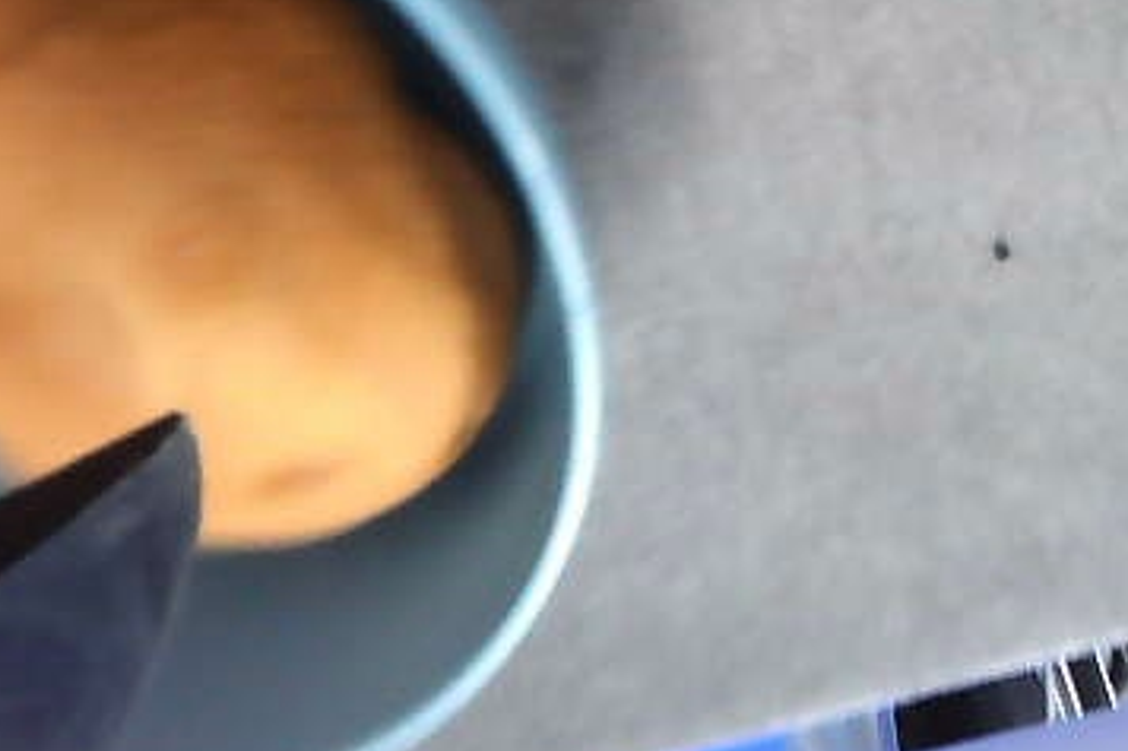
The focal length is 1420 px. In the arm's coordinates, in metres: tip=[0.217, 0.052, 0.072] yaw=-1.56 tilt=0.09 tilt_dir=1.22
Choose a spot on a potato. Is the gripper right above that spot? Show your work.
Potato: pixel (115, 213)
Spot straight below the gripper: (747, 195)
Gap right in the image: about -0.059 m
Gap up in the image: about 0.018 m
Image right, in the arm's axes = (cos(yaw), sin(yaw)) = (cos(-1.56), sin(-1.56)) = (0.011, -1.000)
Image up, in the arm's axes = (-sin(yaw), cos(yaw)) = (1.000, 0.011)
Move = gap right * image right + gap up * image up = -0.059 * (0.011, -1.000) + 0.018 * (1.000, 0.011) = (0.017, 0.059) m
Target = tip + move = (0.217, 0.052) + (0.017, 0.059) = (0.234, 0.111) m
Length of the move = sqrt(0.017^2 + 0.059^2) = 0.061 m
Lined up (within 0.02 m)? 0.061 >= 0.02, so no
